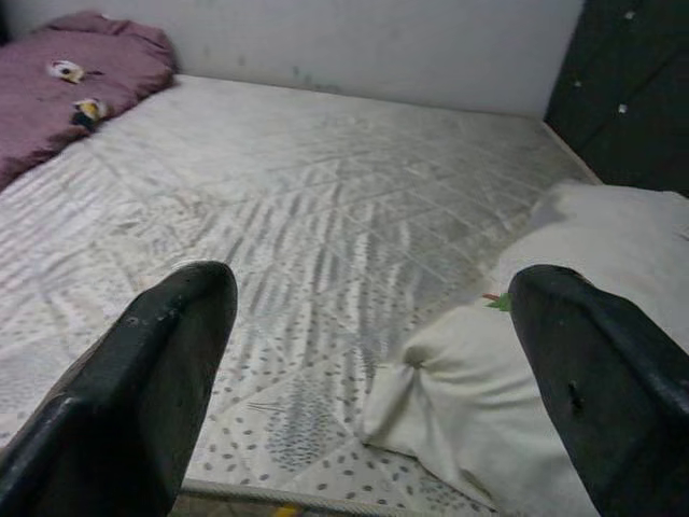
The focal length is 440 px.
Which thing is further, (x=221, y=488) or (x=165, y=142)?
(x=165, y=142)

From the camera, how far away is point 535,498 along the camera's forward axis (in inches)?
14.33

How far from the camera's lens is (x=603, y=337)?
6.7 centimetres

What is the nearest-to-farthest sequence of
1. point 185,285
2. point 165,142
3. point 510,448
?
1. point 185,285
2. point 510,448
3. point 165,142

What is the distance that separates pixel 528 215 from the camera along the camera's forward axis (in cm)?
89.0

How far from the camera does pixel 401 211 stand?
2.767 feet

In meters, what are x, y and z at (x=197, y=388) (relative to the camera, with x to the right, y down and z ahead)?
(-0.027, 0.023, 0.080)

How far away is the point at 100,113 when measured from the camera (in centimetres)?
104.5

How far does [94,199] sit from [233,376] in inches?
19.11

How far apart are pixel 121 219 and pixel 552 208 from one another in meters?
0.689

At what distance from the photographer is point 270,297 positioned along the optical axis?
1.977 ft

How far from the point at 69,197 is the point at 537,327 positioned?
2.855ft

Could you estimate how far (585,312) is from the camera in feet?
0.238

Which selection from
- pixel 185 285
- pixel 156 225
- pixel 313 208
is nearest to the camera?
pixel 185 285

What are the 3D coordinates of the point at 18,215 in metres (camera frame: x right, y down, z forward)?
(-0.534, -0.072, 0.710)

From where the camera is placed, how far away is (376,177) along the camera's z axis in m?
0.961

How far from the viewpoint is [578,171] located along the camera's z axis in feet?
3.653

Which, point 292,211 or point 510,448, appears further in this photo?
point 292,211

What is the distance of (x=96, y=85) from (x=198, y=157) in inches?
19.39

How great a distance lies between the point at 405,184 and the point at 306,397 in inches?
23.10

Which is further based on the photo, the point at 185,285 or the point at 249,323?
the point at 249,323

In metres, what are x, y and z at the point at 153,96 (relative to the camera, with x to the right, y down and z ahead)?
(-0.557, -0.470, 1.251)

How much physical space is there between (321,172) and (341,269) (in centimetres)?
34.3
